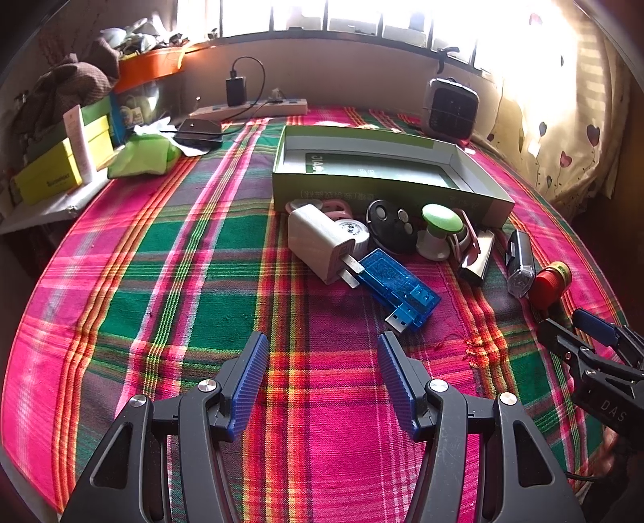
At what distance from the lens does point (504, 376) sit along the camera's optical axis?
11.4 cm

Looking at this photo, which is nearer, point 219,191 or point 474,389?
point 474,389

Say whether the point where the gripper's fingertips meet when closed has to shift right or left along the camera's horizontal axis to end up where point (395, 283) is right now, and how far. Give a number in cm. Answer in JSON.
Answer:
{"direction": "right", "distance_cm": 4.4}

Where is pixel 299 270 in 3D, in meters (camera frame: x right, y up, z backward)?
(-0.014, 0.002, -0.160)

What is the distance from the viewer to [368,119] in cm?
45.2

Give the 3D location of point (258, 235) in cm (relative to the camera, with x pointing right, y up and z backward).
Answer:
(-4.7, 2.9, -18.1)

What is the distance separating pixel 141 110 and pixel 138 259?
52.1cm

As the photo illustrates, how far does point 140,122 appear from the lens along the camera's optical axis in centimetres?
39.8

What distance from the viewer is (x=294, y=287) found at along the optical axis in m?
0.150

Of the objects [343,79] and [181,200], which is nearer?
[181,200]

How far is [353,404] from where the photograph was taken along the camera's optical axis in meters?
0.107

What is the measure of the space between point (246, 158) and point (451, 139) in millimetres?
409

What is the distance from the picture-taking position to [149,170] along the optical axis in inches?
9.31

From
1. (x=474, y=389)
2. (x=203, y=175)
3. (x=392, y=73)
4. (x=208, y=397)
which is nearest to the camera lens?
(x=208, y=397)

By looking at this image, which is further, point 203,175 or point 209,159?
point 209,159

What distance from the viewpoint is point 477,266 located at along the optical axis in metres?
0.160

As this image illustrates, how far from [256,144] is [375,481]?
1.199 ft

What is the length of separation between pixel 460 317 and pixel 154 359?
0.615 feet

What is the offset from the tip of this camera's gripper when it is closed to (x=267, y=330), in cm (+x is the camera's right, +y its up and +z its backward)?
(-2.9, 0.4, -0.1)

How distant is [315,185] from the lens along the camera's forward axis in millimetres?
179

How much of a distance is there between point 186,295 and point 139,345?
0.046 m

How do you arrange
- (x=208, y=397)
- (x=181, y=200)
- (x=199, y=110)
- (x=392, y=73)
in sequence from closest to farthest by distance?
(x=208, y=397) → (x=181, y=200) → (x=199, y=110) → (x=392, y=73)

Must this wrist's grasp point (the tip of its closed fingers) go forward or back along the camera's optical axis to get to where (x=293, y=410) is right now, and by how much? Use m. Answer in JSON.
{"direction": "back", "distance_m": 0.028}

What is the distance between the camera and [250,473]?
81 mm

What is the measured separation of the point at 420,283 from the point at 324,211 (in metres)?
0.084

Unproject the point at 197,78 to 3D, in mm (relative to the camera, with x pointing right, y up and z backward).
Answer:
(-340, 538, -460)

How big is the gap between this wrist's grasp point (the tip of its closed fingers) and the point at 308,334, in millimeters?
7
